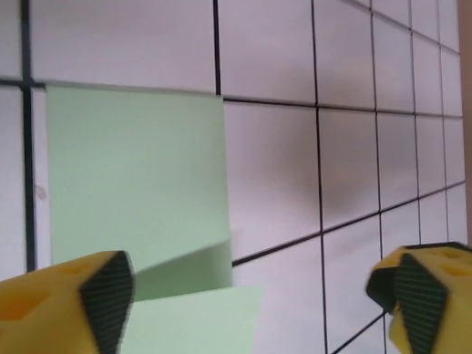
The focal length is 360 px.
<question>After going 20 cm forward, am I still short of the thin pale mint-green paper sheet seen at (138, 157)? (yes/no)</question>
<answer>no</answer>
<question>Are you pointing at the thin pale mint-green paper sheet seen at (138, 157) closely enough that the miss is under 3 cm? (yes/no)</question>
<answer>no</answer>
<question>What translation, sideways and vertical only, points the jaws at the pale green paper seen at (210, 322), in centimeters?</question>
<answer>3 to the left / 11 down</answer>
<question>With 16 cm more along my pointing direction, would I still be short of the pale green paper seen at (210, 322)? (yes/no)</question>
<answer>no</answer>
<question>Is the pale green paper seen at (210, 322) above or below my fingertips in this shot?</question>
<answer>below</answer>
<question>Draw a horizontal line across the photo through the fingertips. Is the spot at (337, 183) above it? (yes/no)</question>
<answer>yes</answer>
